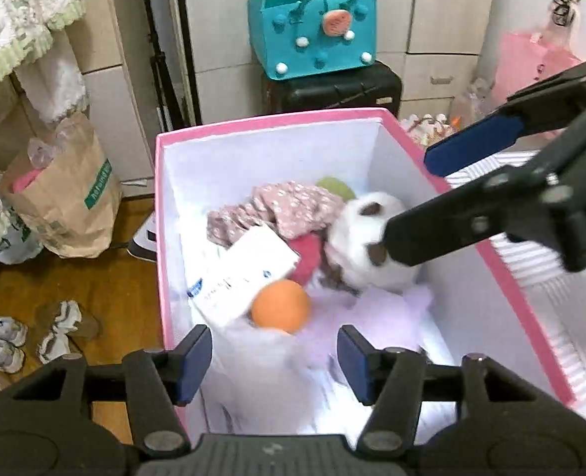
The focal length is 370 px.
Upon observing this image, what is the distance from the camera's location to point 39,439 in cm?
4.7

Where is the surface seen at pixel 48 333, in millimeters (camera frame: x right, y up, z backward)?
(-708, -277, -889)

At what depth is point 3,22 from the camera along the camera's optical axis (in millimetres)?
454

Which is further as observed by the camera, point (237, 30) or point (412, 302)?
point (237, 30)

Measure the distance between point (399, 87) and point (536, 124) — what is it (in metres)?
0.85

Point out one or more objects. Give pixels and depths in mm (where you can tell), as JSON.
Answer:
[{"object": "teal bag", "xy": [312, 33], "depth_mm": 769}, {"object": "white printed packet", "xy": [247, 270], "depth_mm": 272}, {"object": "pink box", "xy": [267, 121], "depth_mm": 302}, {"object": "black case", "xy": [332, 88], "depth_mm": 851}, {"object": "orange ball", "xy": [281, 306], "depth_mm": 249}, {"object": "green ball", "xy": [337, 186]}]

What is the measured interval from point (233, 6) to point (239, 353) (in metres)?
0.89

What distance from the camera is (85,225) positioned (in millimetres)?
880

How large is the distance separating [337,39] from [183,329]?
2.632 ft

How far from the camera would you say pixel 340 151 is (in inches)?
13.47

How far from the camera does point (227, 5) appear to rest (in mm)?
802

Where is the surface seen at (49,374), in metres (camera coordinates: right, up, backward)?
(-0.062, -0.035, -0.075)

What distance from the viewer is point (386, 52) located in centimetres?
104.8

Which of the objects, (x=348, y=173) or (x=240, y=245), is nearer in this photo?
(x=240, y=245)

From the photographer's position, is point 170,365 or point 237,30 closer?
point 170,365

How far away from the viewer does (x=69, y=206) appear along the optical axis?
32.28 inches

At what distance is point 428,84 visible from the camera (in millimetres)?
1184

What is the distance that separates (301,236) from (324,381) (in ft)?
0.38
